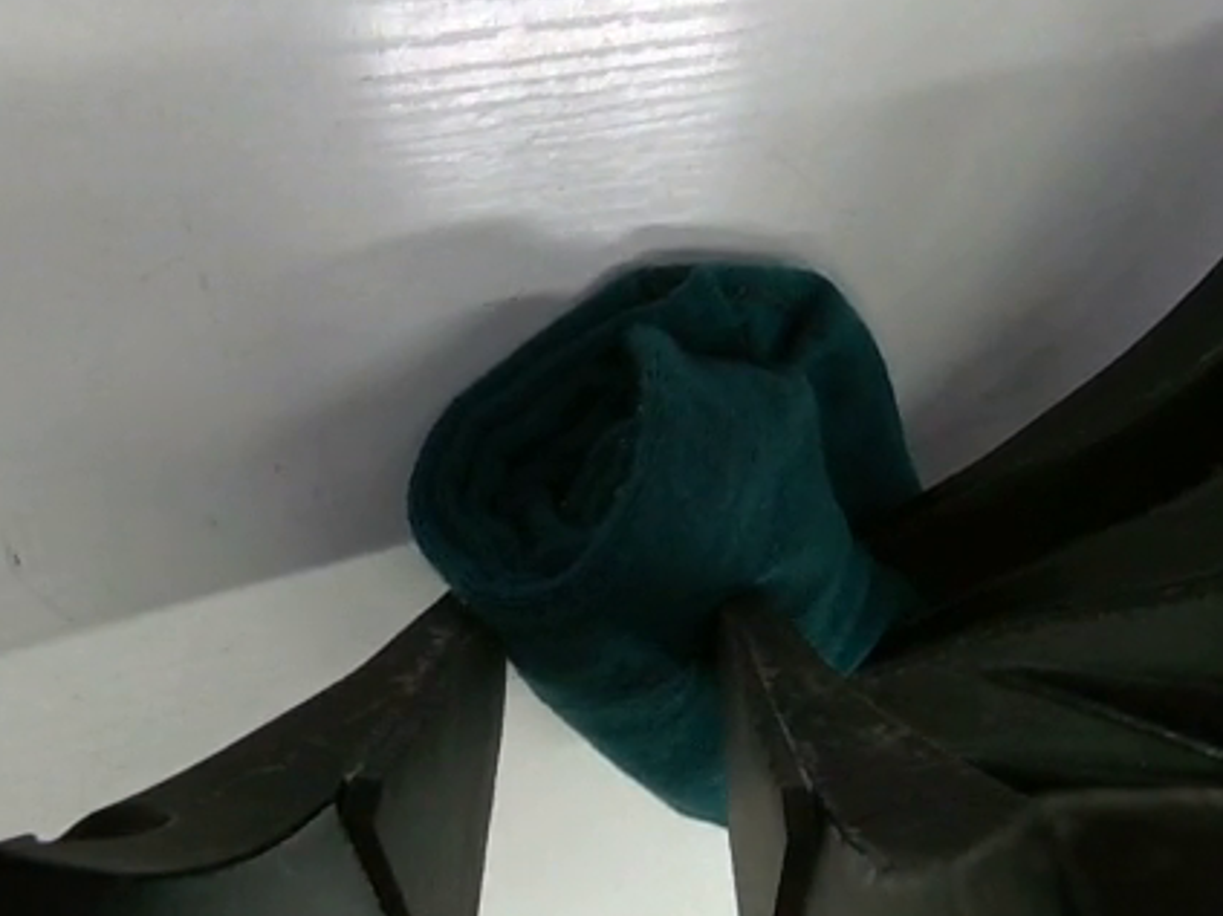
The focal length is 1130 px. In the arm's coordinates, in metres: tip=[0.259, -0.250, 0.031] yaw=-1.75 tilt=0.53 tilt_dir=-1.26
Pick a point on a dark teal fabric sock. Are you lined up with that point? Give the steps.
Dark teal fabric sock: pixel (680, 449)
Where the gripper would land: (608, 601)
Gap right in the image ~ 0.009 m
Gap up in the image ~ 0.023 m
Image right, in the arm's axes = (cos(yaw), sin(yaw)) = (cos(-1.75), sin(-1.75)) = (-0.178, -0.984)
Image up, in the arm's axes = (-sin(yaw), cos(yaw)) = (0.984, -0.178)
Move = gap right * image right + gap up * image up = 0.009 * (-0.178, -0.984) + 0.023 * (0.984, -0.178) = (0.021, -0.013) m
New position = tip + move = (0.259, -0.250) + (0.021, -0.013) = (0.280, -0.263) m
Length of the move = sqrt(0.021**2 + (-0.013)**2) = 0.025 m
Lined up (within 0.02 m)? 0.025 >= 0.02, so no
